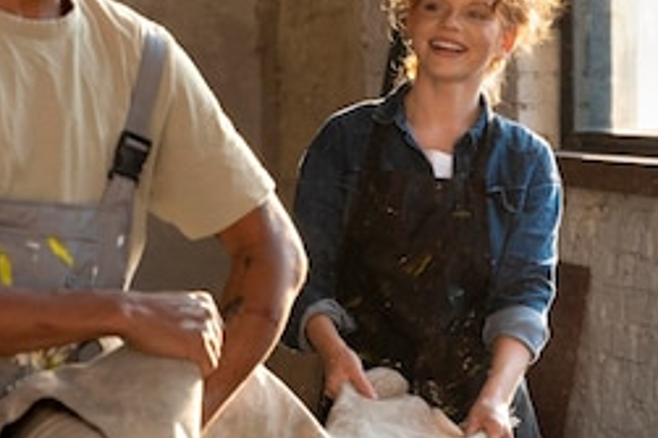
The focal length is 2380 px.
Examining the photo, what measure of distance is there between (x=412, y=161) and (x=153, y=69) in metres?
1.31

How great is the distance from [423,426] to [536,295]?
34 centimetres

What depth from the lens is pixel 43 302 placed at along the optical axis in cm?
244

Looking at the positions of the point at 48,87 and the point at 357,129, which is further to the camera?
the point at 357,129

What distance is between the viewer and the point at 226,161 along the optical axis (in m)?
2.70

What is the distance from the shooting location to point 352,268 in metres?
3.91

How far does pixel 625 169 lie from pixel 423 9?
1.54 m

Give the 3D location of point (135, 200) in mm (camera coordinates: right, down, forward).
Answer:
(-216, -21, 2646)

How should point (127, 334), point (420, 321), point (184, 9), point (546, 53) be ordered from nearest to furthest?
point (127, 334)
point (420, 321)
point (546, 53)
point (184, 9)

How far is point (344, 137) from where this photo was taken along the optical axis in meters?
3.92

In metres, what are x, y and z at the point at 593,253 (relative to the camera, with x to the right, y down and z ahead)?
(0.62, 0.08, 5.61)

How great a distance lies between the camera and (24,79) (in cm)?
251

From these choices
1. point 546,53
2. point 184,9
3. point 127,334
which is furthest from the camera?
point 184,9

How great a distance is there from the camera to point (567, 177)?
5.69 meters

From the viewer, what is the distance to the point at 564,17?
5906mm

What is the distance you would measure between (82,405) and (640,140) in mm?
3333

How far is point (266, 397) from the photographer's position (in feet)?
9.69

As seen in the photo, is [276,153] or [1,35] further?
[276,153]

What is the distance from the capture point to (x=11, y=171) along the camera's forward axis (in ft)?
8.22

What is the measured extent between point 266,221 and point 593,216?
2.93m

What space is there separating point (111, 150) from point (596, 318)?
312 centimetres

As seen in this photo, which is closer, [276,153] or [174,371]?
[174,371]

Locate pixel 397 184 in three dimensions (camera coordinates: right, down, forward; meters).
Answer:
(0.11, -0.06, 3.89)
